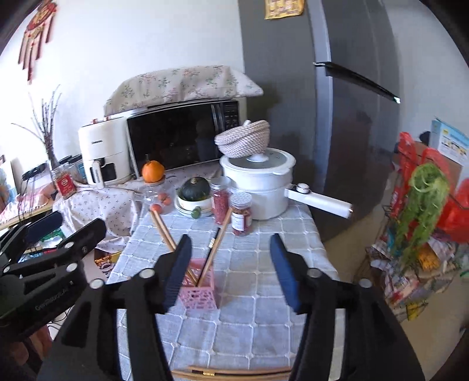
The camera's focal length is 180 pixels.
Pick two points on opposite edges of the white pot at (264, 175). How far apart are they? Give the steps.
Real size: about 19.4 cm
Opposite edges: (285, 151), (286, 208)
Size in the image = sqrt((286 - 285)^2 + (208 - 151)^2) = 57 px
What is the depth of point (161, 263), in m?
0.09
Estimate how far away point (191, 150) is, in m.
0.70
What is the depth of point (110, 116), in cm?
60.7
